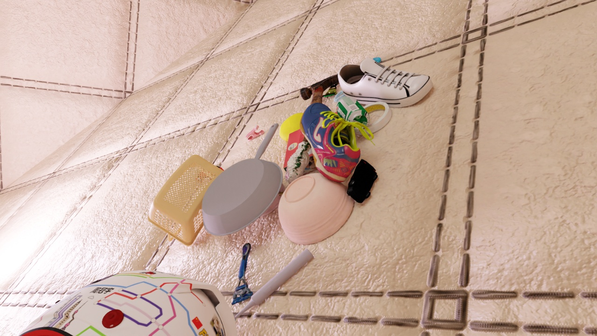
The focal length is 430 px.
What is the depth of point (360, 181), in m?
0.782
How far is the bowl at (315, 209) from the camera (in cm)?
81.0
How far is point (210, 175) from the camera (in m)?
1.175
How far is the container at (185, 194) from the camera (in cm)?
102.7
